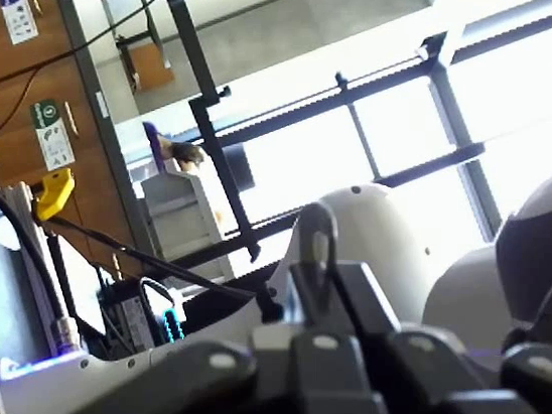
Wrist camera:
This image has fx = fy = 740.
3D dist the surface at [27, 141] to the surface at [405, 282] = 145 centimeters.
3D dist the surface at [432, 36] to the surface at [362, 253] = 452 centimeters.
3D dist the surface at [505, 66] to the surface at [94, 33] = 335 centimeters.
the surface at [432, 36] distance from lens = 488 centimeters.
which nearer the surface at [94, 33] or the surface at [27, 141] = The surface at [27, 141].
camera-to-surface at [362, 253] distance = 60 centimeters.
